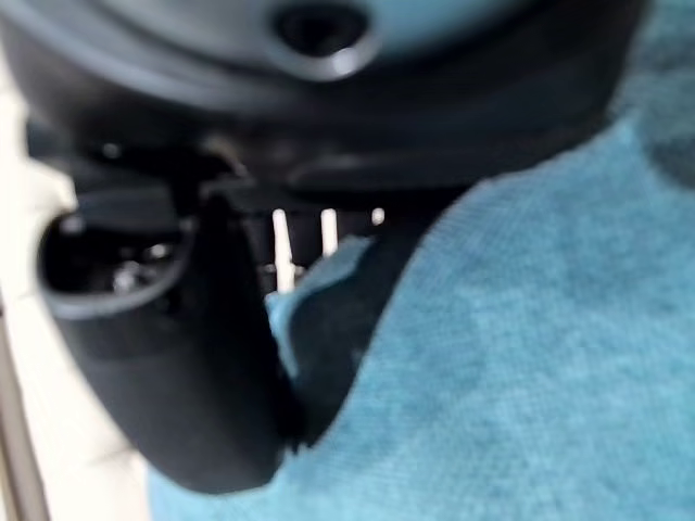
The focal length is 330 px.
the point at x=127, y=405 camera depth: 80 millimeters
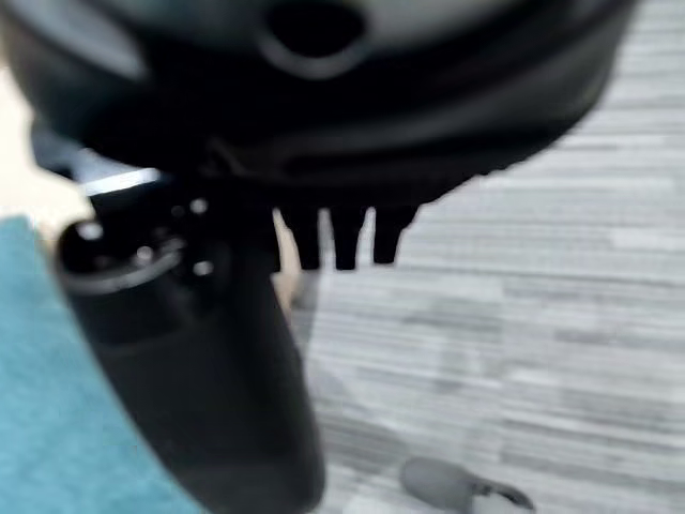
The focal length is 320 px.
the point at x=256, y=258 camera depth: 84 millimeters
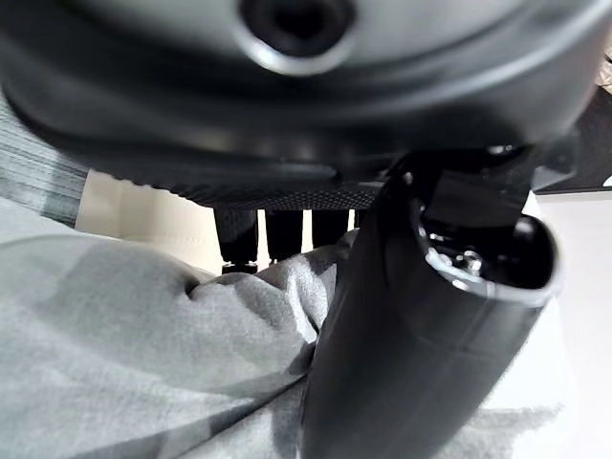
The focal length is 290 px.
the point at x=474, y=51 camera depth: 47 millimeters
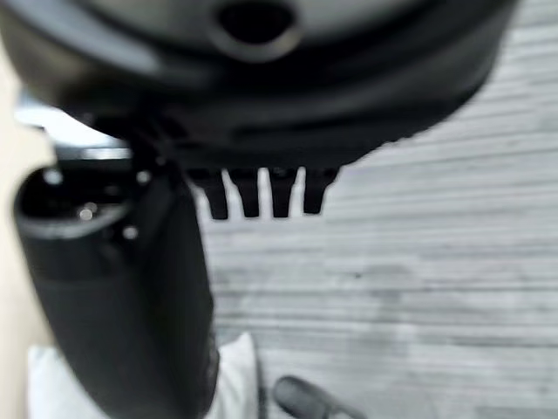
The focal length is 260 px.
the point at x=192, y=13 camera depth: 40 millimeters
